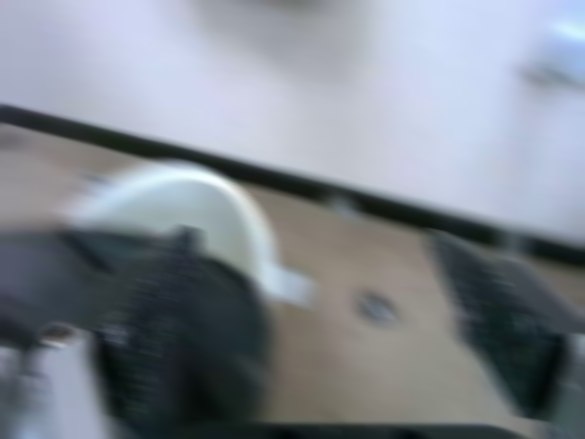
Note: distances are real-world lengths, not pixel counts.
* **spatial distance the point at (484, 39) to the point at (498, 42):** 18 mm
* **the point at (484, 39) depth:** 386 mm
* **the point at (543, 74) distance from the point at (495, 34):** 79 mm
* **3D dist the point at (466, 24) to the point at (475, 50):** 32 mm
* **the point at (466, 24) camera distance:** 383 mm
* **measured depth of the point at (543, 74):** 386 mm
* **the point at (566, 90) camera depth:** 387 mm
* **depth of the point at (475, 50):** 399 mm
